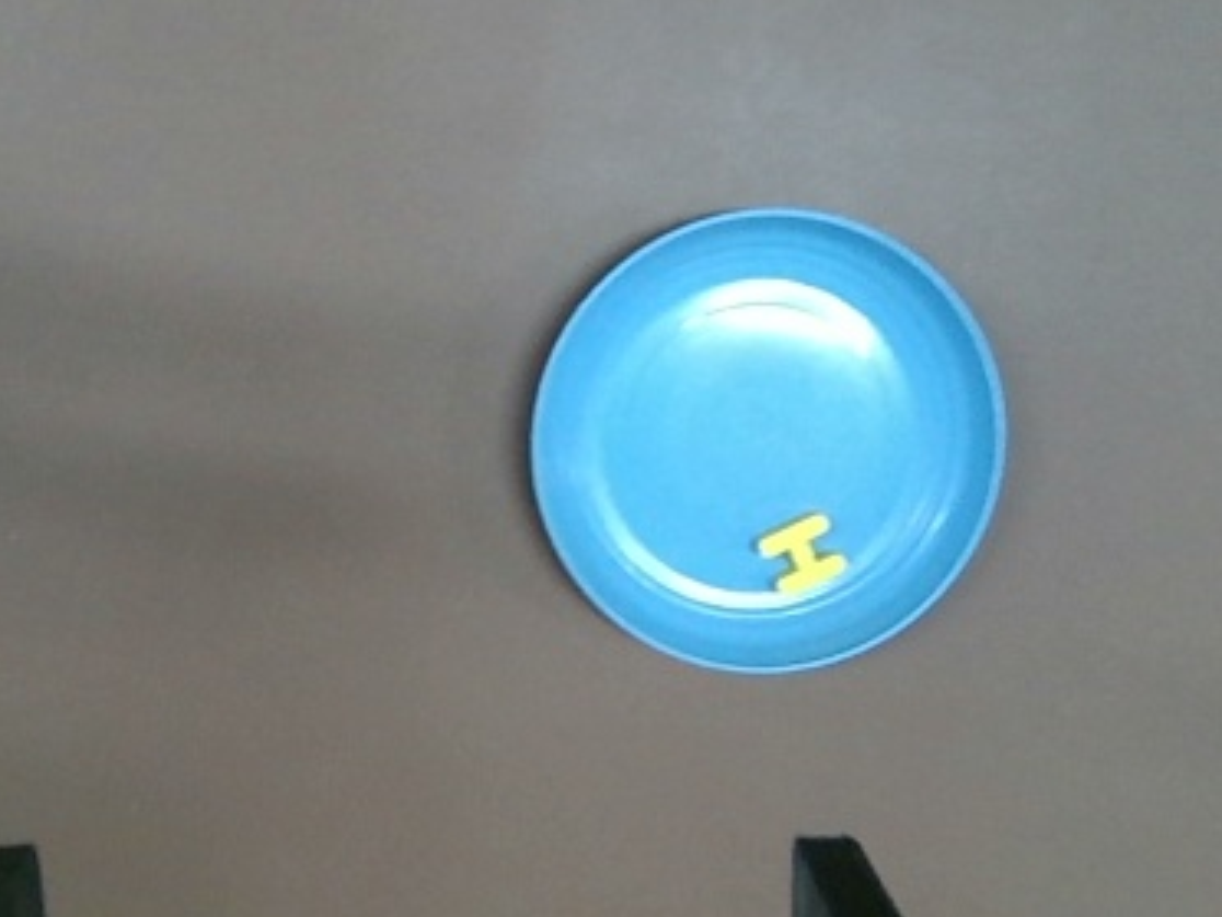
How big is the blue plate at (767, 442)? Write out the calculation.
True size ≈ 19.6 cm
Edges: (533, 442), (1003, 442)
Size in the image = 1003 - 533 = 470 px
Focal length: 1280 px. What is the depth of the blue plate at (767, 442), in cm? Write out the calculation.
Depth = focal length × true size / size in the image = 1280 × 19.6 / 470 = 53.4 cm
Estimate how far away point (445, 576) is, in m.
0.566
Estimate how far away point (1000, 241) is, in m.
0.543
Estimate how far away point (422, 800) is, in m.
0.581
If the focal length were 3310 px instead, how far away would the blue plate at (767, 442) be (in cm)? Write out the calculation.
Depth = focal length × true size / size in the image = 3310 × 19.6 / 470 = 138.0 cm
